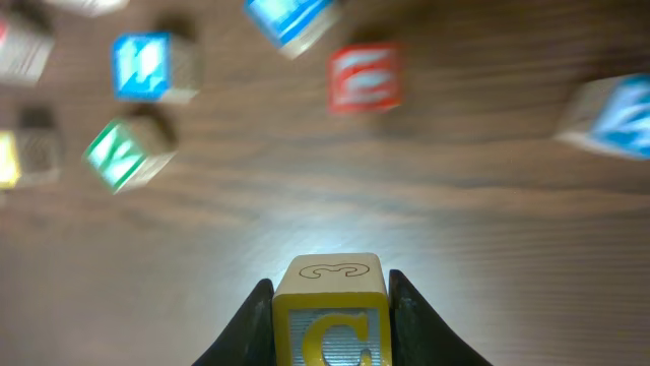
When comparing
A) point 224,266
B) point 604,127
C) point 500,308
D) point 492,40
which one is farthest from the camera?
point 224,266

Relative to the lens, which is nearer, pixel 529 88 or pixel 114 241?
pixel 529 88

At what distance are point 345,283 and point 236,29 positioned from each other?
17.0 centimetres

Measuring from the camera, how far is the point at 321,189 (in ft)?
0.68

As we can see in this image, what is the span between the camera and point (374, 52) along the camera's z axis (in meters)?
0.16

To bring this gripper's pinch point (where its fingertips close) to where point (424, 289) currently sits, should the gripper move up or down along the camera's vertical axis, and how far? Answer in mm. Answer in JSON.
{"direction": "down", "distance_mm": 33}

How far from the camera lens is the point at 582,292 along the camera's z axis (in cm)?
19.4

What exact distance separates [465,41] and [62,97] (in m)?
0.26

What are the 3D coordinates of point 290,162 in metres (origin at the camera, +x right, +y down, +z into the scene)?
(-0.019, -0.012, 0.206)

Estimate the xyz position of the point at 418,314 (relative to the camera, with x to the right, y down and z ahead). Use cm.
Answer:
(2.0, 2.8, 6.8)

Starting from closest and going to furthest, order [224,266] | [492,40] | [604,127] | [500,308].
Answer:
1. [604,127]
2. [492,40]
3. [500,308]
4. [224,266]

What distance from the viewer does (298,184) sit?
0.681 feet

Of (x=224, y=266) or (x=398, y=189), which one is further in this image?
(x=224, y=266)

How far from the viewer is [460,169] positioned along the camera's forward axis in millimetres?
191

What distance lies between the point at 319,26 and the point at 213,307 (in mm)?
198

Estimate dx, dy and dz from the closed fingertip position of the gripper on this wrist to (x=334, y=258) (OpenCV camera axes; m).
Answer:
(0.004, -0.010, 0.011)

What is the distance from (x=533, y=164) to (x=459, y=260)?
7.0 centimetres

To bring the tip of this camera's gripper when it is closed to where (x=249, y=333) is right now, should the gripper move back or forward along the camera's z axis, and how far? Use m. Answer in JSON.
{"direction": "back", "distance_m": 0.031}

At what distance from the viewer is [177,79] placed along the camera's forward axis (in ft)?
0.61

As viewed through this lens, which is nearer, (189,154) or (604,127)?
(604,127)

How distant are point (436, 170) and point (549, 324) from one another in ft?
0.39

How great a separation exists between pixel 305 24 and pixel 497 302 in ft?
0.64

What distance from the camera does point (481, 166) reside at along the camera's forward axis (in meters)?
0.19

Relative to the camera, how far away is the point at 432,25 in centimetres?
17.9

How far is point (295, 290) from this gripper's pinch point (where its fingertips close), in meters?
0.01

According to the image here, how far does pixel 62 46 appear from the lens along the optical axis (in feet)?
0.70

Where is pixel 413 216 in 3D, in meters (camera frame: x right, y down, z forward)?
(0.056, 0.021, 0.200)
